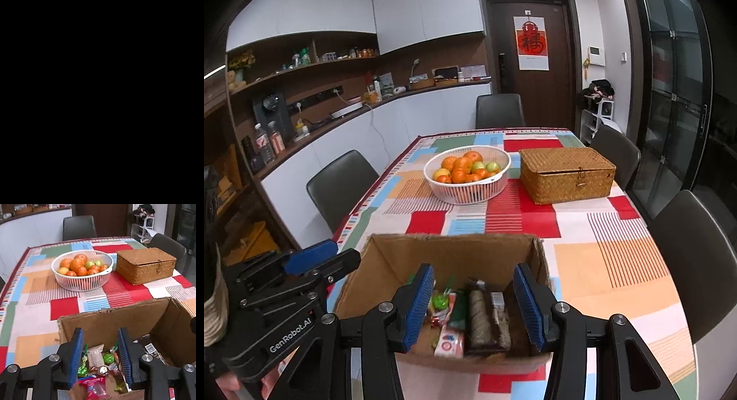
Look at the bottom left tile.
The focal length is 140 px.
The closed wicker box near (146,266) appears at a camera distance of 51.5 cm.
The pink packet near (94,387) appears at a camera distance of 25.5 cm.
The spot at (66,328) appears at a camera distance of 24.4 cm.
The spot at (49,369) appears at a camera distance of 6.8 cm.
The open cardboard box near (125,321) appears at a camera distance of 27.2 cm.
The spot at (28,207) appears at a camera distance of 144.0 cm.
